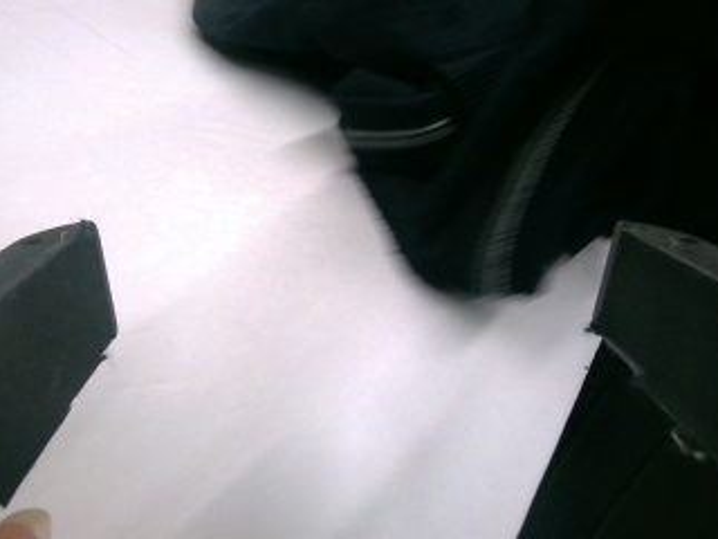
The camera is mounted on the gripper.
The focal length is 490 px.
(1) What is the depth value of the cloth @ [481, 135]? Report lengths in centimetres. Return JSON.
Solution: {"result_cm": 17.8}
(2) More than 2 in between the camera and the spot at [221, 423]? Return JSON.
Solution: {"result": true}
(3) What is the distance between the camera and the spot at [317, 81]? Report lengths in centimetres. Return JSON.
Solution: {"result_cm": 30.1}
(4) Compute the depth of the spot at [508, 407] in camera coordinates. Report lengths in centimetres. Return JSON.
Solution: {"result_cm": 16.8}
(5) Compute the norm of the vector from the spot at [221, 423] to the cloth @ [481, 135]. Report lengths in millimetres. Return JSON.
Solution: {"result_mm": 130}
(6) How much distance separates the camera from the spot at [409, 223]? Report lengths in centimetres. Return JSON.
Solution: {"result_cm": 20.7}
